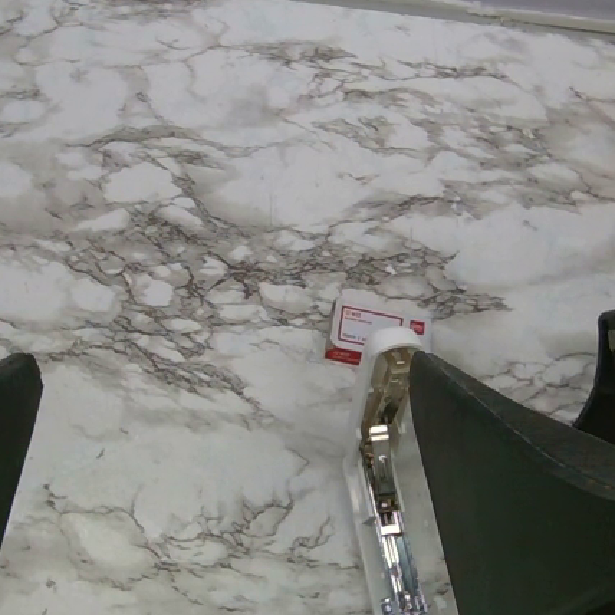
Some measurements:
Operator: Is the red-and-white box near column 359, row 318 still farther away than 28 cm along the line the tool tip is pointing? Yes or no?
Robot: no
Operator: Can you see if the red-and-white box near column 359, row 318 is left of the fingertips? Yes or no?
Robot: no
